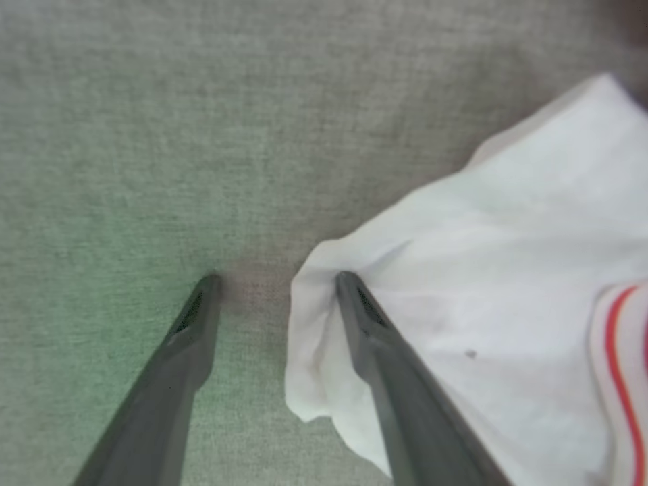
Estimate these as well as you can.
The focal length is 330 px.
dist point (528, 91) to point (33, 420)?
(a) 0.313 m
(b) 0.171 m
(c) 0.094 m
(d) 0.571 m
(b) 0.171 m
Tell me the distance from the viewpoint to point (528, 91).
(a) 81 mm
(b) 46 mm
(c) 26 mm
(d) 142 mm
(a) 81 mm
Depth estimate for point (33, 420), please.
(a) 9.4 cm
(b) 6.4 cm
(a) 9.4 cm
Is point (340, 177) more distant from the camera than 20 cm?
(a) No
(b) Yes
(a) No
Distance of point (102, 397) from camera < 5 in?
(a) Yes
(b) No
(a) Yes
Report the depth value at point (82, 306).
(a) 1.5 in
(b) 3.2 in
(b) 3.2 in
